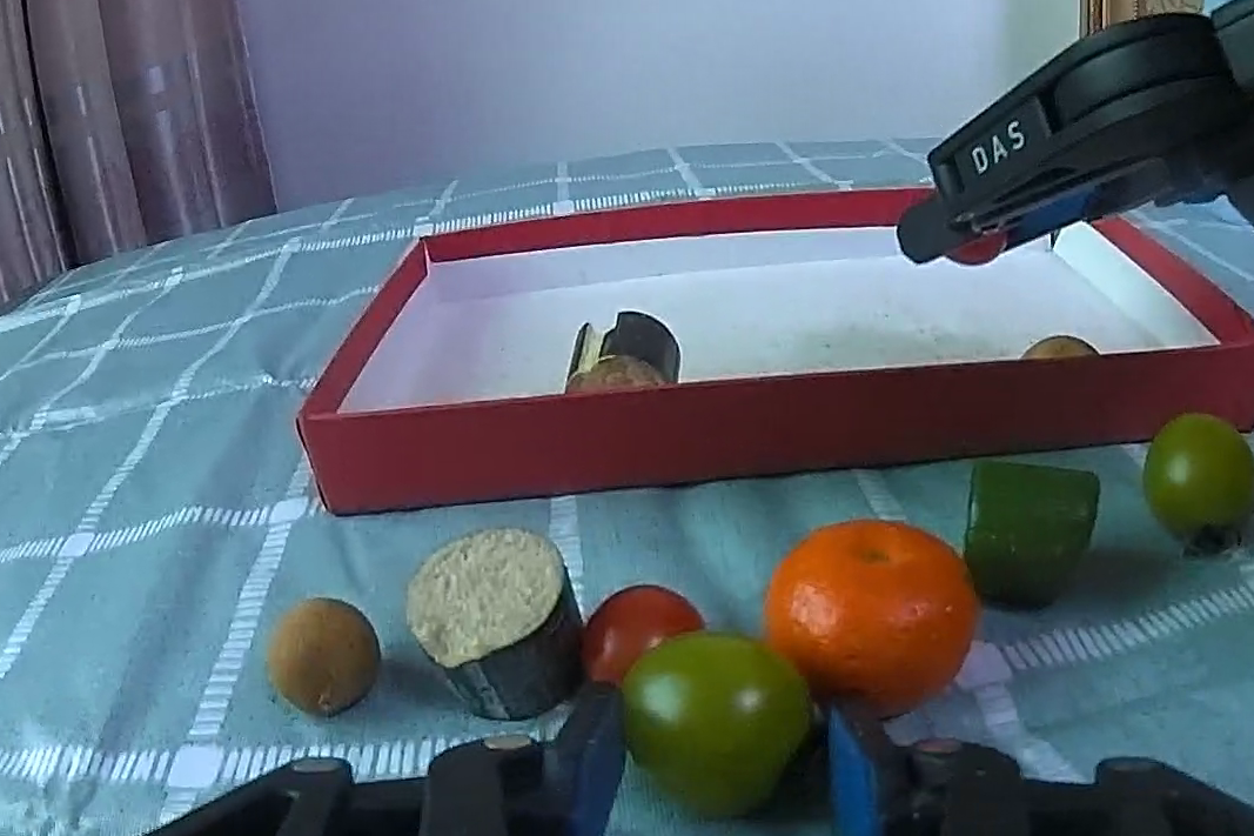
How wide does the green tomato at pixel x=716, y=721 measure?
3.3 cm.
Which is the more distant of the orange at pixel x=872, y=612 and the checked cloth at pixel x=49, y=503?
The checked cloth.
Can you tell how far the green tomato at pixel x=716, y=721 is from the camera?
14.7 cm.
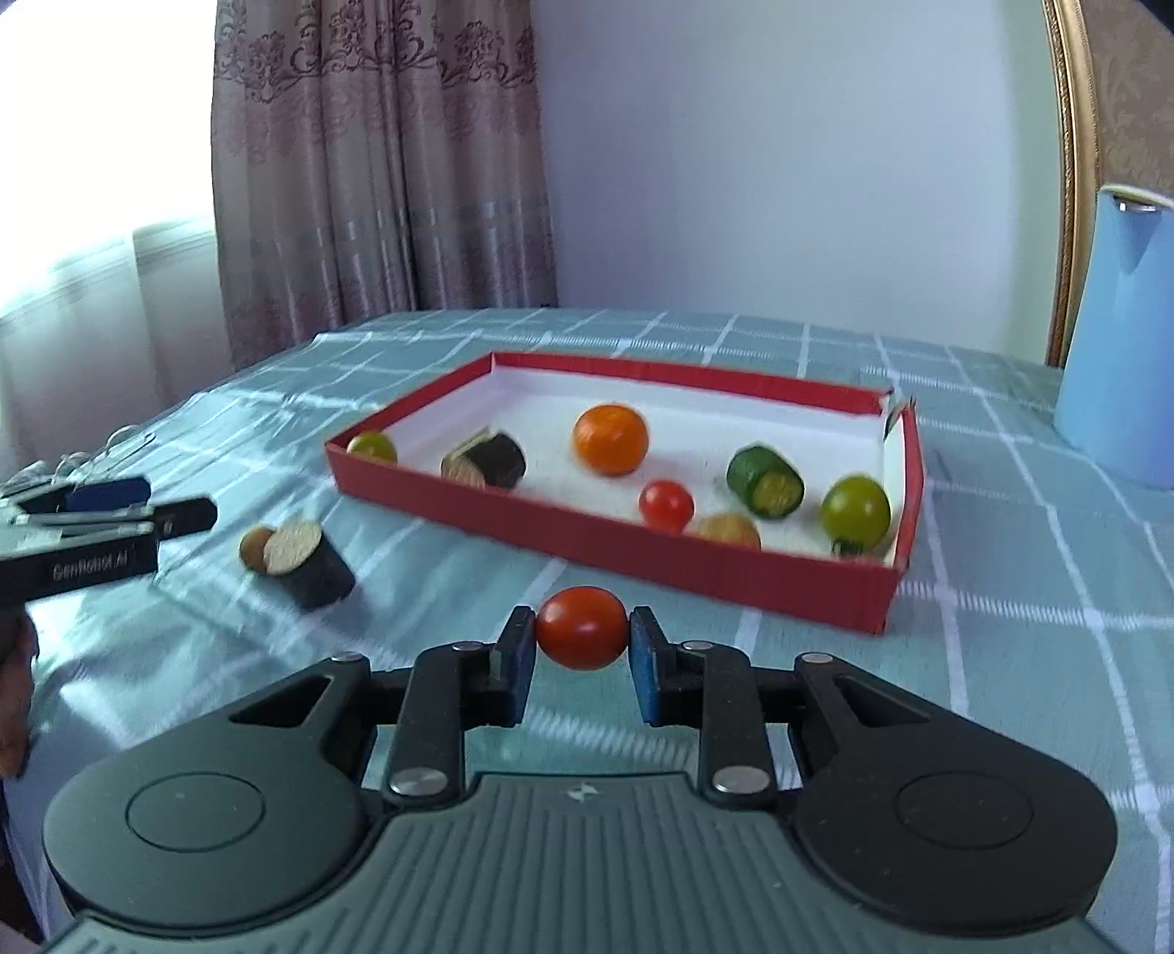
Which is the more distant of the small brown round fruit at pixel x=255, y=547 and the orange mandarin at pixel x=611, y=439?
The orange mandarin.
Can you tell how far the cucumber chunk at pixel x=765, y=483 is from the camera?
25.8 cm.
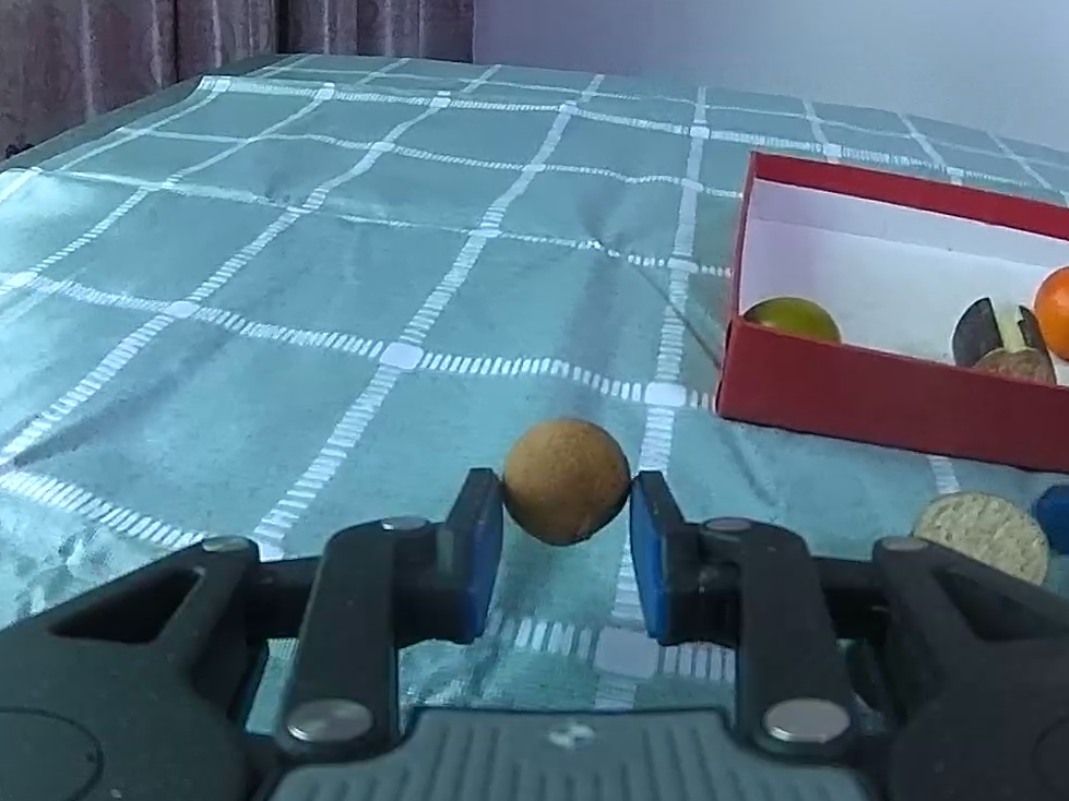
Which is the more distant of the small round brown fruit at pixel x=565, y=477 and the teal checked tablecloth at pixel x=332, y=299?
The teal checked tablecloth.
